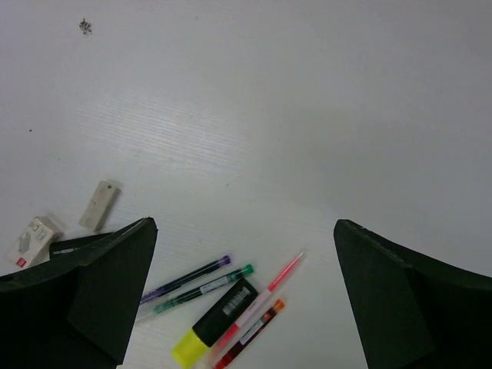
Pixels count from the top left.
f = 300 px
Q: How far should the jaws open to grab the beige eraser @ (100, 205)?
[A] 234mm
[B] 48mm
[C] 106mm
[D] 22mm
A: D
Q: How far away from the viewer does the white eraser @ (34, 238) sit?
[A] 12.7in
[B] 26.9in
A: A
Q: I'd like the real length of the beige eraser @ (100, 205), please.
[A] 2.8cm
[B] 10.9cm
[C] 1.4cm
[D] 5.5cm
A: D
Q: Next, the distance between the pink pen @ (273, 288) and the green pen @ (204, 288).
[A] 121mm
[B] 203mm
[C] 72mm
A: C
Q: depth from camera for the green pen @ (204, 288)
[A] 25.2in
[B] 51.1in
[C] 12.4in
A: C
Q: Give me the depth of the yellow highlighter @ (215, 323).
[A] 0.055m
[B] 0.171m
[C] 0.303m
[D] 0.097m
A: C
